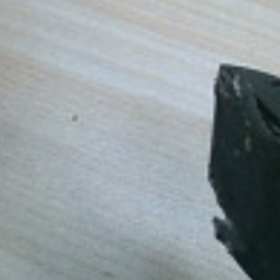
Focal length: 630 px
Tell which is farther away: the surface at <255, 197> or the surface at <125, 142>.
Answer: It would be the surface at <125, 142>.
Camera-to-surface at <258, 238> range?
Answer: 3.5 inches from the camera.
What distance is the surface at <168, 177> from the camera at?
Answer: Somewhere near 5.4 inches.
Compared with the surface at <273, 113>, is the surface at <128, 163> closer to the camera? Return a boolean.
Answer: False
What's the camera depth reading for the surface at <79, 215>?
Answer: It's about 5.1 inches away.
